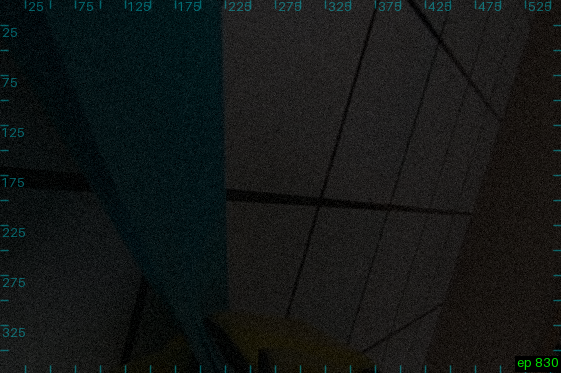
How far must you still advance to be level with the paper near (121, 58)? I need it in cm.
around 3.8 cm
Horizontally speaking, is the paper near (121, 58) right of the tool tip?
no
